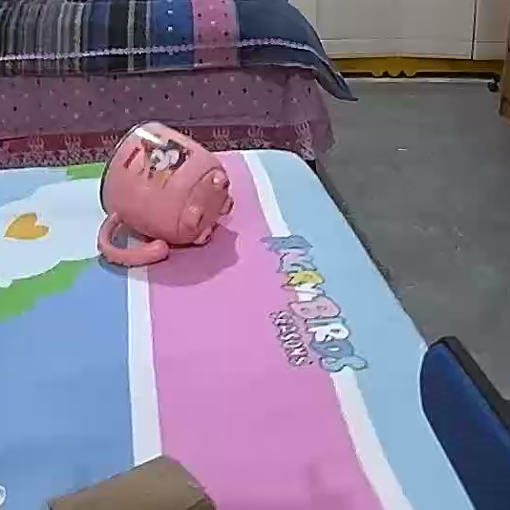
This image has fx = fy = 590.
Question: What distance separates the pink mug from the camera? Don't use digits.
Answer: fifteen inches

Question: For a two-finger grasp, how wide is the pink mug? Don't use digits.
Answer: four inches

